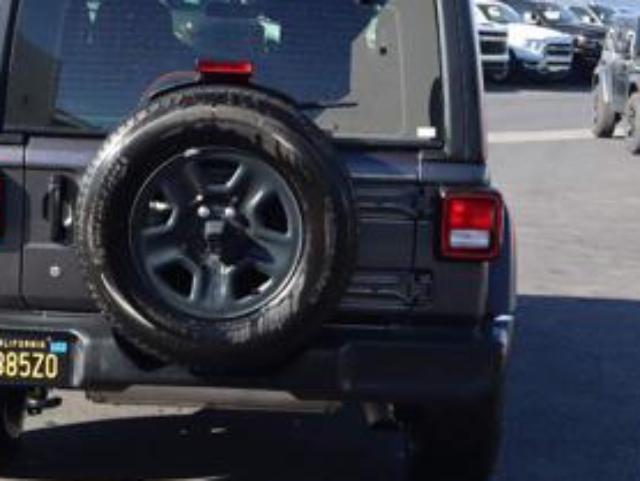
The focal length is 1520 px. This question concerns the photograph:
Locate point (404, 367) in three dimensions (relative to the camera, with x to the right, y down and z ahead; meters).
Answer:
(0.26, 0.40, 4.87)

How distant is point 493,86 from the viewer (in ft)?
118

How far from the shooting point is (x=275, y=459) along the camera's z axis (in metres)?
6.07

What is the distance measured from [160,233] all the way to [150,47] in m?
0.72

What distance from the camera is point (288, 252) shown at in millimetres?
4634

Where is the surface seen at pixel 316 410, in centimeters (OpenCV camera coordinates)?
(-1, 56, 503)

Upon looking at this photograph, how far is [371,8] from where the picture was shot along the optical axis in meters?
5.02

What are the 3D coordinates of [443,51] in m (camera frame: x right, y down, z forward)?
(0.40, -0.61, 4.97)

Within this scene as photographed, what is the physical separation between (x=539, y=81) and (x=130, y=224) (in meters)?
33.7

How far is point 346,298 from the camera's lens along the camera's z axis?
4.89m

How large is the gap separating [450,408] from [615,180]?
40.6 feet

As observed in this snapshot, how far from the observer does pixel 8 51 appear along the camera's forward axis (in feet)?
16.2

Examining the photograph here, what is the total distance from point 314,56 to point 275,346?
3.28 ft

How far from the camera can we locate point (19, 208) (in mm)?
4846

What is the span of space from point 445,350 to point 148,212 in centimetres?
105

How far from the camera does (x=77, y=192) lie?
4771 millimetres

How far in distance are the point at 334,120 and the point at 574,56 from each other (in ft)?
111

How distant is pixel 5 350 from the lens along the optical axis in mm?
4856
